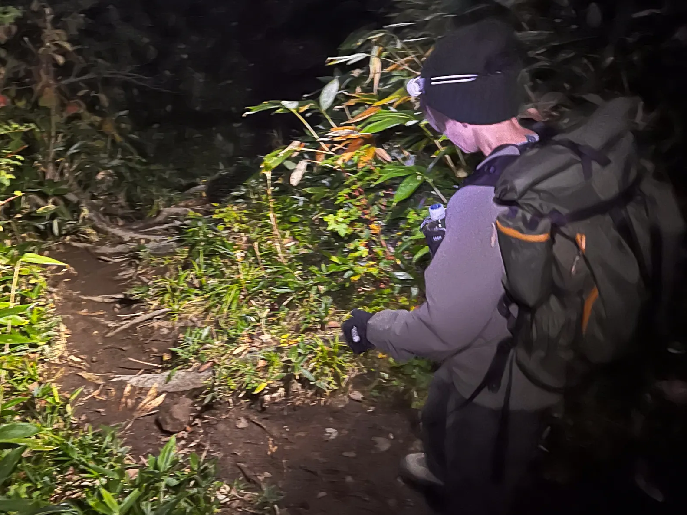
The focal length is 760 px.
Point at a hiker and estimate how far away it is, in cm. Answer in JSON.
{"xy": [514, 287], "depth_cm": 165.5}
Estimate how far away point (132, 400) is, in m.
2.83
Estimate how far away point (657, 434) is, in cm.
221.0
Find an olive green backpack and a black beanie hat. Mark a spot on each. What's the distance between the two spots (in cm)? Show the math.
Olive green backpack: at (583, 244), depth ≈ 171.5 cm
Black beanie hat: at (474, 74), depth ≈ 176.0 cm
Difference across the image ≈ 45.7 cm
Depth difference = 176.0 − 171.5 = 4.5 cm
Straight-line distance = √(difference across the image² + depth difference²) = √(45.7² + 4.5²) = 45.9 cm
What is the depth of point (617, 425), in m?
2.29
